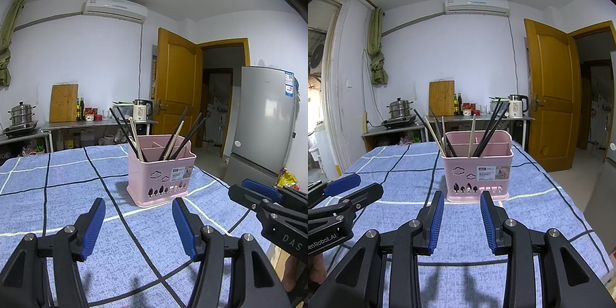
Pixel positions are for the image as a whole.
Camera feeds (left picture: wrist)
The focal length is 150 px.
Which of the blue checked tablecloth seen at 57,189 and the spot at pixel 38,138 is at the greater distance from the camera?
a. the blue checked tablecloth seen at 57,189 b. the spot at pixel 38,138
b.
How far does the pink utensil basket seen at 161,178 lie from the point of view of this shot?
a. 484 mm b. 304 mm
b.
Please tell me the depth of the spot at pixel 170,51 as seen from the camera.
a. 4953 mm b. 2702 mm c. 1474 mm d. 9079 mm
c.
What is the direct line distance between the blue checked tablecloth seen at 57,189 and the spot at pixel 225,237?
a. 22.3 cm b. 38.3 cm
b.
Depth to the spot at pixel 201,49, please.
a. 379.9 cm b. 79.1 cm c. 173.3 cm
c.
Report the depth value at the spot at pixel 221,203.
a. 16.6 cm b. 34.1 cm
b.
